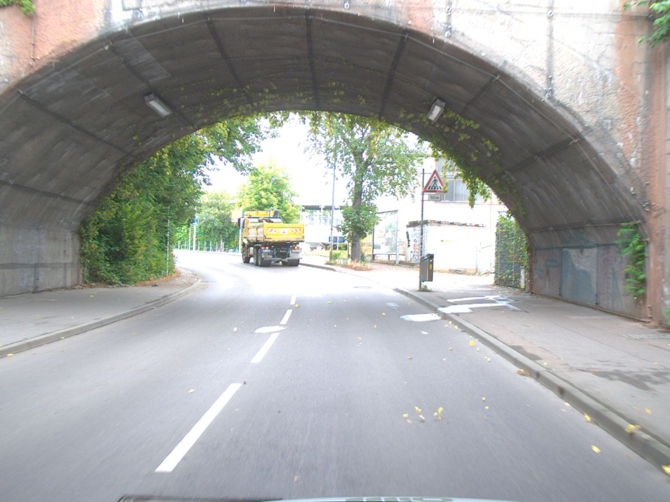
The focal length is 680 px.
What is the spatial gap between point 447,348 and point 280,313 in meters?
6.07

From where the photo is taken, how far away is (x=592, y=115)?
12.4m

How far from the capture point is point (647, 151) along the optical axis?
40.5ft

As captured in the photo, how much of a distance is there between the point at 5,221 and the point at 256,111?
7566 millimetres

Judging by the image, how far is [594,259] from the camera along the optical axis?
1566 cm

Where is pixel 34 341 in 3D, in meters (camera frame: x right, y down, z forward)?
(-4.61, 1.33, 10.59)

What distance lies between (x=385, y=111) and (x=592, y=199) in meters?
6.97

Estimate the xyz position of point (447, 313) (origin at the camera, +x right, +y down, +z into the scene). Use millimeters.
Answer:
(2494, 1309, 14844)

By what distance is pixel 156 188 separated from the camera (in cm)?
2565

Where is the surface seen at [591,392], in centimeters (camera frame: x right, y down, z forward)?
(257, 135, 667)

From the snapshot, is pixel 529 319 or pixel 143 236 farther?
pixel 143 236

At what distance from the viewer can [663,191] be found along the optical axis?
481 inches

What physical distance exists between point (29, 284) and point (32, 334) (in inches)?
278

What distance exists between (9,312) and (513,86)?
11101mm

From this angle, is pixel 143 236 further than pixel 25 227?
Yes

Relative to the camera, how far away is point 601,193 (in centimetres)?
1364

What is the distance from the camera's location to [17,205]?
1643 centimetres

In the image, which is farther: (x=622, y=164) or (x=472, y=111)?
(x=472, y=111)

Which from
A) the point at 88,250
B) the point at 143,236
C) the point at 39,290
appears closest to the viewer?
the point at 39,290

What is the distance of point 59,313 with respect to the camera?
14.5 meters

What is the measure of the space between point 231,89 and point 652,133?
1029 cm

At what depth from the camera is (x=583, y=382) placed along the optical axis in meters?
7.28

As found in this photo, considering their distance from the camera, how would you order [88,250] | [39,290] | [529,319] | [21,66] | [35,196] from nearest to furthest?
[21,66], [529,319], [35,196], [39,290], [88,250]
